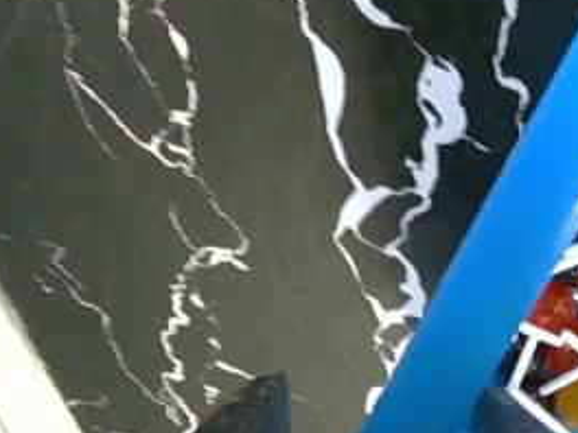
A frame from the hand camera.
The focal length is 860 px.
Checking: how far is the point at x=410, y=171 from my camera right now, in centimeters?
22.0
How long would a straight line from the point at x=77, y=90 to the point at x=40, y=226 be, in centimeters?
4.2
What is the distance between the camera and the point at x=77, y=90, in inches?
9.4
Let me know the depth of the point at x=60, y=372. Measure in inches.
10.5
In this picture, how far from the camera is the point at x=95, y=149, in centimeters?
24.2
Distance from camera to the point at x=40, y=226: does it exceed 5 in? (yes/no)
yes
